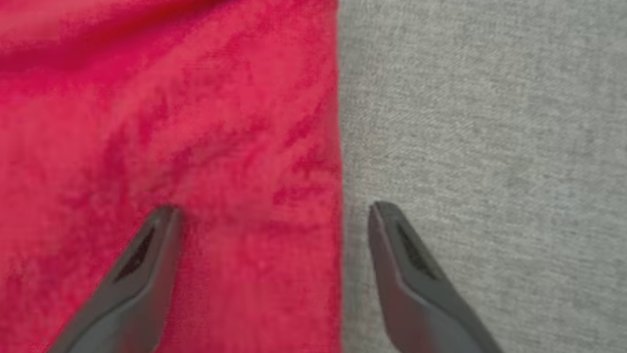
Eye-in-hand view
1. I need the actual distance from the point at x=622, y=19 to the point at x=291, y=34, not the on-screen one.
3.5 inches.
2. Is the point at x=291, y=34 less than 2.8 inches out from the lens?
No.
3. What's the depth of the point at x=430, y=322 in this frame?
3.0 inches.
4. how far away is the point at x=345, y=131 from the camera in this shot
4.7 inches.
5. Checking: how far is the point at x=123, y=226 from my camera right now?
4.1 inches.
